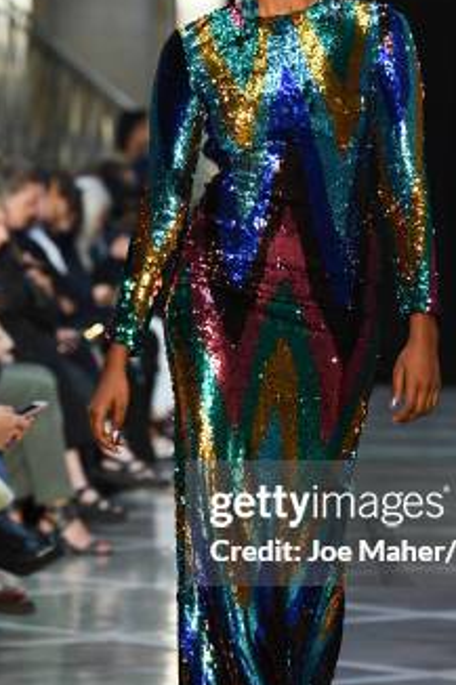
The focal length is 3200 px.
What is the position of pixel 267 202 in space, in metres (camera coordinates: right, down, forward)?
(0.07, -0.26, 5.98)

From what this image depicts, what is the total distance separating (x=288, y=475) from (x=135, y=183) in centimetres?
1139

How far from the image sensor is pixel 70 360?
13367 millimetres

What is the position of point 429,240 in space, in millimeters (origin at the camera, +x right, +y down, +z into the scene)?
(385, -194, 6102)

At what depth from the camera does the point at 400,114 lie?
19.8 feet

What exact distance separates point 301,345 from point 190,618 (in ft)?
1.81

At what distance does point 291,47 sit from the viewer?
5978mm

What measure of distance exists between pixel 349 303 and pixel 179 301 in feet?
1.05

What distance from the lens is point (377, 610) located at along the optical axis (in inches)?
405

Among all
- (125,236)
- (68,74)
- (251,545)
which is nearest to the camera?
(251,545)

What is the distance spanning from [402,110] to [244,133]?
11.8 inches

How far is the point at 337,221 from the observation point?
601cm

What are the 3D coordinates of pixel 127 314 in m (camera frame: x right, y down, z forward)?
(-0.19, -0.05, 6.04)

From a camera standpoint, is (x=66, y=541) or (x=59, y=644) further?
(x=66, y=541)

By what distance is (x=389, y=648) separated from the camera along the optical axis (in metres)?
9.25

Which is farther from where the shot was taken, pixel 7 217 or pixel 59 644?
pixel 7 217

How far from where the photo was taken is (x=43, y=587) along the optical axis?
1080cm

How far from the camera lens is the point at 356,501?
7078mm

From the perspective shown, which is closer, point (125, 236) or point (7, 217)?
point (7, 217)

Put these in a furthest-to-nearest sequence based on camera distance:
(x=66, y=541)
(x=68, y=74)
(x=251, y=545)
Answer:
(x=68, y=74) > (x=66, y=541) > (x=251, y=545)

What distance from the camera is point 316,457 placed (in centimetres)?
602

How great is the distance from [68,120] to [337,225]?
52.0 ft

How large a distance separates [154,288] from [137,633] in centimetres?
364
